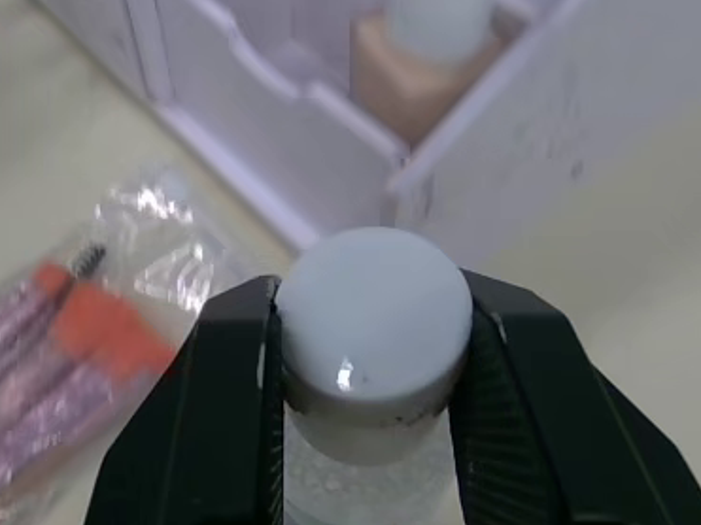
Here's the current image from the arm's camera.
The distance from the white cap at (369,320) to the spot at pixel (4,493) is 15.4 cm.
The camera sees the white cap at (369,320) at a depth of 8.3 cm.
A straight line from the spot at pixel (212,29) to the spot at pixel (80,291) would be 9.2 cm long.
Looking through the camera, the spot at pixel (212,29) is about 20.2 cm away.
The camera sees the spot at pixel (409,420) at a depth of 8.4 cm.
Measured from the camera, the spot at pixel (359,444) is 8.8 cm away.
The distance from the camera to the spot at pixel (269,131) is 20.6 cm.
